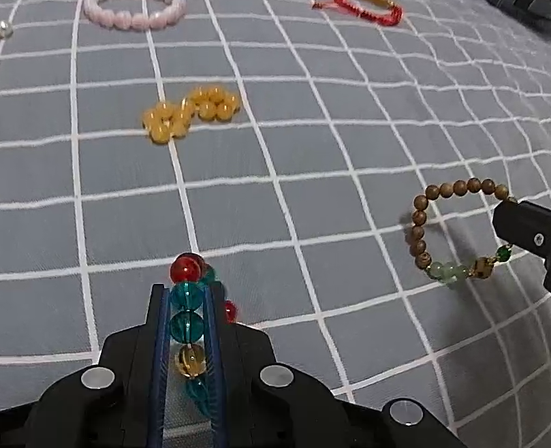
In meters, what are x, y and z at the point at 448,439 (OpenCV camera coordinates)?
(0.033, 0.039, 0.065)

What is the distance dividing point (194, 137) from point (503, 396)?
0.22m

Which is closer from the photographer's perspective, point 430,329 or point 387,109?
point 430,329

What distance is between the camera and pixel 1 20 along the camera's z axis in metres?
0.22

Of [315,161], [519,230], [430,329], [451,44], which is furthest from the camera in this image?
[451,44]

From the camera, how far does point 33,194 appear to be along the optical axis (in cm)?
17.0

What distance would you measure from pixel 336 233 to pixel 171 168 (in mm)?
89

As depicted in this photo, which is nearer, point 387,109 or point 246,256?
point 246,256

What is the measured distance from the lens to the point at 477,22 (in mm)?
413

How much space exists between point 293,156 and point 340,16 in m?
0.18

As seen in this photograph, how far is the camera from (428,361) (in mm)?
185

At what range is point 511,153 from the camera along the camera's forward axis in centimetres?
29.9

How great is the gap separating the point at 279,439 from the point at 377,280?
0.15 metres

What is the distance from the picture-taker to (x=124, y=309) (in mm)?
159

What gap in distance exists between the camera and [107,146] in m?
0.20

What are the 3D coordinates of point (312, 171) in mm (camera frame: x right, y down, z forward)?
(20, -28, 227)

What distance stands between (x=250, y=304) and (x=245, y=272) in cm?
1.5

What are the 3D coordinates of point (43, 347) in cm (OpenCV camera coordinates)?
(-8.7, 5.0, 13.9)

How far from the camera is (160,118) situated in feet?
0.68

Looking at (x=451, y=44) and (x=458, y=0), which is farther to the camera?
(x=458, y=0)

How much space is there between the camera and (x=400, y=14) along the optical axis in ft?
1.17

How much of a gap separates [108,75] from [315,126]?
0.412 ft

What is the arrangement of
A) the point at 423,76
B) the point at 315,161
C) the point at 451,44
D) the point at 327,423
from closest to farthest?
the point at 327,423, the point at 315,161, the point at 423,76, the point at 451,44
